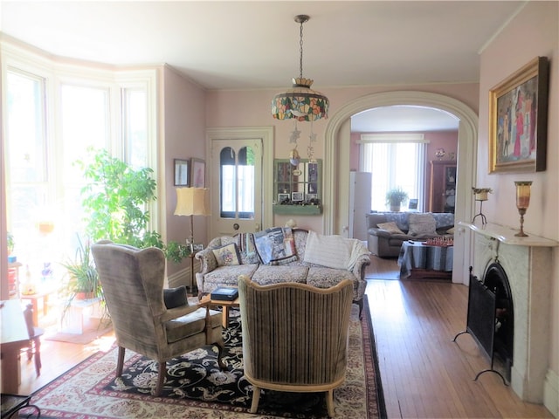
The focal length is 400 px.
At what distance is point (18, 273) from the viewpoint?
381 cm

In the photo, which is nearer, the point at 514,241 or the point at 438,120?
the point at 514,241

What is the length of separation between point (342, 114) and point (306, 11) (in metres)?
2.71

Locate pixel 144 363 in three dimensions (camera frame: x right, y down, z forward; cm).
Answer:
(-112, 128, 333)

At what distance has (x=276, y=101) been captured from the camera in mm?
3070

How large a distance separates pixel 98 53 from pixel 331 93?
3166 millimetres

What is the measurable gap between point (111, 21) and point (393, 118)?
6387 millimetres

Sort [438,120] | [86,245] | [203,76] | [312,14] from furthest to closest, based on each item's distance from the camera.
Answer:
[438,120] → [203,76] → [86,245] → [312,14]

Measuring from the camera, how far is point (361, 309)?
4422 mm

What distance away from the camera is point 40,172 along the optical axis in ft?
14.4

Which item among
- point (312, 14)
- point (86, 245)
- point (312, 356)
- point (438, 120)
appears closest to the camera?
point (312, 356)

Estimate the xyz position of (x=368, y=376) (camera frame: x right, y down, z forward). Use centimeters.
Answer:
(69, 131, 314)

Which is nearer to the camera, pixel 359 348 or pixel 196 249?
pixel 359 348

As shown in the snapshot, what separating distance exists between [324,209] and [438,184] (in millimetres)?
5609

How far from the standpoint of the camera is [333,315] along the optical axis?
7.93ft

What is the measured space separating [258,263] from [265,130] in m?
2.17

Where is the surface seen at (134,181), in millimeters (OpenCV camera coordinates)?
(-1608, -314, 4438)

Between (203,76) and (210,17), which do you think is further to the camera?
(203,76)

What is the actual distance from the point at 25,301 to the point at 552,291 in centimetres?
449

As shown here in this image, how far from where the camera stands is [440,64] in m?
4.83

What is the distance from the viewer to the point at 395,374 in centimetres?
321

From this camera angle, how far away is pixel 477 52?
4363mm

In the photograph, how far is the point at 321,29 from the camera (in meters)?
3.72
